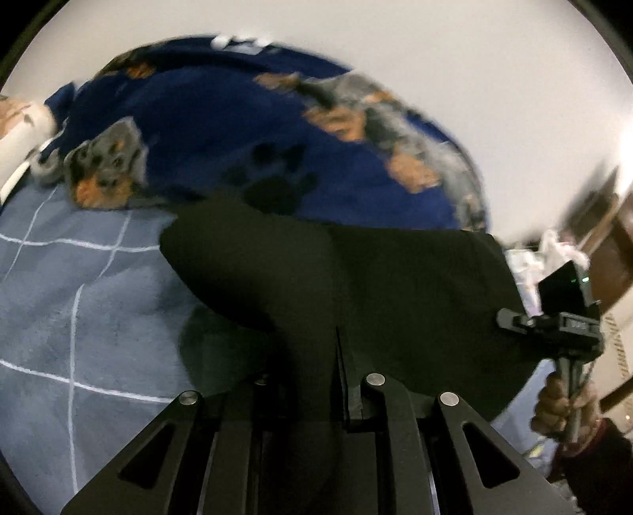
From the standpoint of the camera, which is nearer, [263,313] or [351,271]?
[263,313]

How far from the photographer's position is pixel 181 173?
0.168 metres

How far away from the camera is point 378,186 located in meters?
0.240

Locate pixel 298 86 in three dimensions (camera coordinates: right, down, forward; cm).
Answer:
(-2.0, -19.4, 20.8)

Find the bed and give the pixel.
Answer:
(59, 309)

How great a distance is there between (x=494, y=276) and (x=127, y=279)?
330 millimetres

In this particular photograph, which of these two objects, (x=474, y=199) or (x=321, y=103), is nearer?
(x=321, y=103)

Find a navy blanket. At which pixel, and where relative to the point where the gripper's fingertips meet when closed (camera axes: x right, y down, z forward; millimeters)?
(206, 131), offset (-93, -150, 35)

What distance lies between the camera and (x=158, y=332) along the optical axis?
0.454 ft

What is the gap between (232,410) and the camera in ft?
0.210

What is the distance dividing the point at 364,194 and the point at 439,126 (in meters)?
0.301

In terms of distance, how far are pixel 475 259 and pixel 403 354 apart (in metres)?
0.132

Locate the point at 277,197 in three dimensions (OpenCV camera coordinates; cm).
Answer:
(-3.5, -6.3, 20.9)

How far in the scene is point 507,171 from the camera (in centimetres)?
50.7

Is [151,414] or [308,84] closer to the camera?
[151,414]

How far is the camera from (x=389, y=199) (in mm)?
251

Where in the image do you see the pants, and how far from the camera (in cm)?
(356,293), 17.6 cm

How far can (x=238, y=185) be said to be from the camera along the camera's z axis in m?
0.191

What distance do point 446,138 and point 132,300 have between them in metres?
0.514

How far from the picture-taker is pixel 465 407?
0.198 feet
